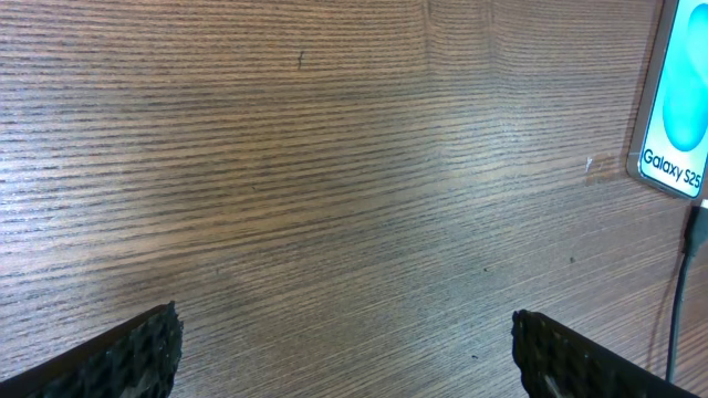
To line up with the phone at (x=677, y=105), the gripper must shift right.
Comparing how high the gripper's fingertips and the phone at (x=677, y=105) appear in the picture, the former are lower.
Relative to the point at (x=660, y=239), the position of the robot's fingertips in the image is lower.
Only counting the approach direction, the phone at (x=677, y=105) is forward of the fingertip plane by 15.4 cm.
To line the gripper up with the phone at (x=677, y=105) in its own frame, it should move 20.1 cm to the right and 2.8 cm up.
